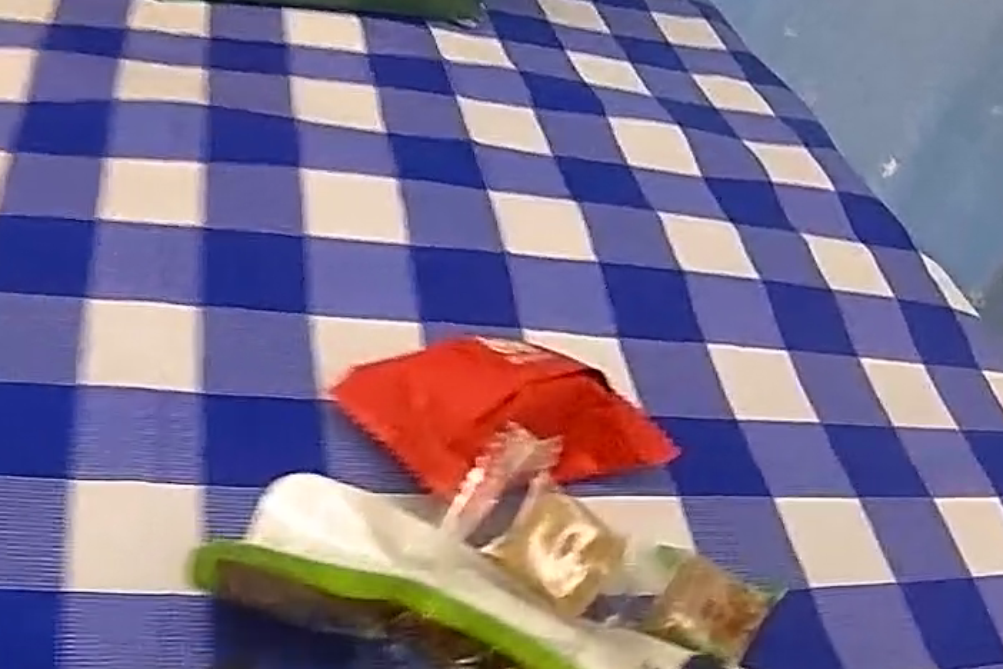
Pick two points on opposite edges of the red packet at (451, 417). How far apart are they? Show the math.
Physical size ≈ 6.1 cm
Opposite edges: (356, 429), (625, 397)
Apparent size = √((625 − 356)² + (429 − 397)²) = 271 px
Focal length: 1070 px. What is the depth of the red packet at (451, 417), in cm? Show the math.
Depth = focal length × physical size / apparent size = 1070 × 6.1 / 271 = 24.1 cm
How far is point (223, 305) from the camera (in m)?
0.25
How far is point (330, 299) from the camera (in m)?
0.26
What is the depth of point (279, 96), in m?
0.32
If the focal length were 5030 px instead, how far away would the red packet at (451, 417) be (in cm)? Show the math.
Depth = focal length × physical size / apparent size = 5030 × 6.1 / 271 = 113.2 cm
